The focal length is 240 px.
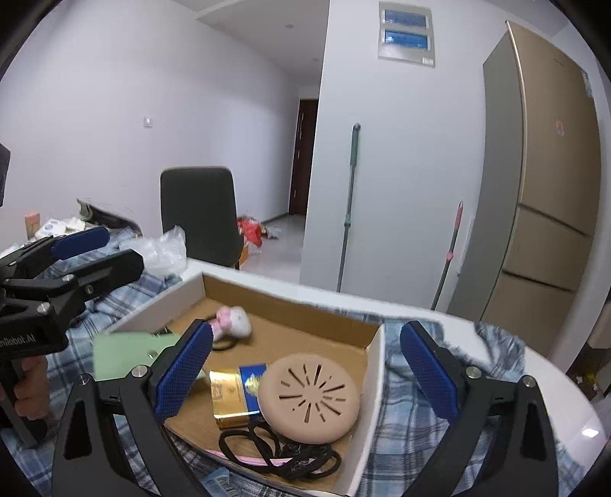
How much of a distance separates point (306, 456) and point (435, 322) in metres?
0.279

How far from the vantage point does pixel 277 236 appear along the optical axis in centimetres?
303.8

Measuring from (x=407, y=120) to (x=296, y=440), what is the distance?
4.371ft

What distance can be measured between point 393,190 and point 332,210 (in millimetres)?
358

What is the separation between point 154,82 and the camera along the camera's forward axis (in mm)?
1164

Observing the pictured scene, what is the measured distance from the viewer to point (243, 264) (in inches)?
87.51

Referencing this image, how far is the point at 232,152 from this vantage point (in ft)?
7.929

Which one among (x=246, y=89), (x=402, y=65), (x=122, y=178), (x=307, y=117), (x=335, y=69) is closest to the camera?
(x=402, y=65)

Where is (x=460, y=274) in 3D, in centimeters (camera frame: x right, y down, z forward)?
(88.6, 10.8, 111.4)

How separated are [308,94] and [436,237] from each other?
3672mm

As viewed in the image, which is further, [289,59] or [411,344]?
[289,59]

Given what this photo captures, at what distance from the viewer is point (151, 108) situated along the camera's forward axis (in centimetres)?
125.3

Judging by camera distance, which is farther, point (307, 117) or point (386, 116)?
point (307, 117)

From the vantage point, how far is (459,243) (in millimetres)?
1091

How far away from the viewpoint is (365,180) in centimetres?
118.7

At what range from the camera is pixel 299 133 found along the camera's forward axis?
12.373ft

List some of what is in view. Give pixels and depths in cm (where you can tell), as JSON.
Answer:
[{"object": "black hair ties", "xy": [278, 452]}, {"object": "tan round disc", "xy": [309, 397], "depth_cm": 15.5}, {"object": "blue plaid cloth", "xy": [413, 413], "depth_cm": 16.8}, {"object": "table", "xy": [564, 390]}]

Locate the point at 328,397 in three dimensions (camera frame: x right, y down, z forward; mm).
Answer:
(19, 110, 158)
